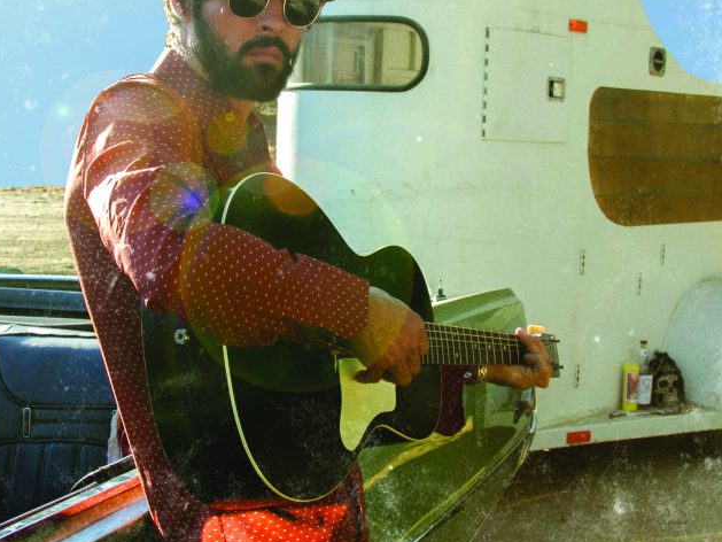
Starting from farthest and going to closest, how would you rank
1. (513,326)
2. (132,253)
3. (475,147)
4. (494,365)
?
1. (475,147)
2. (513,326)
3. (494,365)
4. (132,253)

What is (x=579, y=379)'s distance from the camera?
17.4ft

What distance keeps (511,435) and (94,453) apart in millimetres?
1355

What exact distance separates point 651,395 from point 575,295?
0.77 meters

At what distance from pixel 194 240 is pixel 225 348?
30 cm

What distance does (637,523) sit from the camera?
503cm

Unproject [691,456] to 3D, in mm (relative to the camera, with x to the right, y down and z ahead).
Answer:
(1805, 1010, 5928)

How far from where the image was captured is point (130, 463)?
2.26 meters

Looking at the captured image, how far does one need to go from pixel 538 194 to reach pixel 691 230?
4.07 feet

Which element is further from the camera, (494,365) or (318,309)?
(494,365)

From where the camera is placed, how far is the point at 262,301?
1.58 meters

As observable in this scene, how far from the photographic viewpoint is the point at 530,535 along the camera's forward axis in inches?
189

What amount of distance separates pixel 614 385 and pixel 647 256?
0.69 m

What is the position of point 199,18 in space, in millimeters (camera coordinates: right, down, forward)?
(-318, -495, 2055)

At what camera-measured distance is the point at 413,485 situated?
2.87m

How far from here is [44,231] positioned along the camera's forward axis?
17959 mm

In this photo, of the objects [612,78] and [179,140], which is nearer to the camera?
[179,140]

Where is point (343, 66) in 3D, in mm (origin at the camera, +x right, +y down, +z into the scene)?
(-79, -948, 4869)

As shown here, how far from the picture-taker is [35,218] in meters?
20.0

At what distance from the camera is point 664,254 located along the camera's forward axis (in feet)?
18.6

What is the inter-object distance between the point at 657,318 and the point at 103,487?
13.5 ft

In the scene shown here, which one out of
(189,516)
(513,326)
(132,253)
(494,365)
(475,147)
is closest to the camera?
(132,253)
